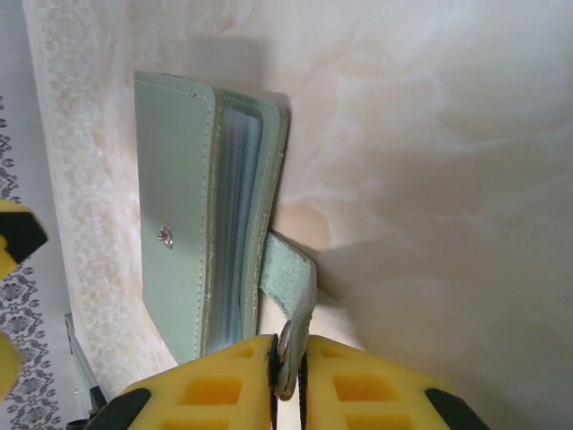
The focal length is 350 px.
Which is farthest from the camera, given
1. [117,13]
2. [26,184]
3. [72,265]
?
[26,184]

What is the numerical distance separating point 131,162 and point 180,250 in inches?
4.93

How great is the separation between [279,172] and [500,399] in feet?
0.258

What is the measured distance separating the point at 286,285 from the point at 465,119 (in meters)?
0.067

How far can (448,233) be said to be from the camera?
7.2cm

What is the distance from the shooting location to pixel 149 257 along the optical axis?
0.152m

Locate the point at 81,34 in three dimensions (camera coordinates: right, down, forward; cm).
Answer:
(-15.4, -13.8, 26.1)

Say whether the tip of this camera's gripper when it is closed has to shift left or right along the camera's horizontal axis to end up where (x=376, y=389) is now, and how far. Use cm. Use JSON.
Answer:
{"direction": "right", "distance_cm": 1.7}

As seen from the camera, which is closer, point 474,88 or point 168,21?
point 474,88

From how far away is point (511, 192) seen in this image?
0.204ft

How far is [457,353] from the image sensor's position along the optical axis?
0.075 meters

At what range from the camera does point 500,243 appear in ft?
0.213

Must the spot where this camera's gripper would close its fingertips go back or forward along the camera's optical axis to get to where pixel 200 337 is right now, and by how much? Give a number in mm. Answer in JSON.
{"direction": "forward", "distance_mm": 24}

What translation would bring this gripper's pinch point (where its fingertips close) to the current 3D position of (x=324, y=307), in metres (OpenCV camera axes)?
(0.011, -0.009, 0.011)

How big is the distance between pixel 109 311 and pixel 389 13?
348 millimetres

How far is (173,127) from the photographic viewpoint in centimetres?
11.1

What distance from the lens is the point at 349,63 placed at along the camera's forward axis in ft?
0.275

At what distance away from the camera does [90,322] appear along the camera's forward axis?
1.406ft

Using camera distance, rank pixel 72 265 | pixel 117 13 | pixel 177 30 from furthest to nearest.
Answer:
pixel 72 265, pixel 117 13, pixel 177 30

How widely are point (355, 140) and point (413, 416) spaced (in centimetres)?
5.9

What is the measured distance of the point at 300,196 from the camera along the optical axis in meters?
0.105

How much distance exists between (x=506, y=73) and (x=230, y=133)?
6.5 cm

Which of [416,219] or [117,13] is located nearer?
[416,219]

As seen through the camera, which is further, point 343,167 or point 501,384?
point 343,167

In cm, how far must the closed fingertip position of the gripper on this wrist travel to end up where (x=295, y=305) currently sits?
1.3

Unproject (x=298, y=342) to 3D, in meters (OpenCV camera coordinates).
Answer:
(0.003, 0.028, 0.079)

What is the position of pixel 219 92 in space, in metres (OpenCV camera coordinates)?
(-0.017, -0.033, 0.092)
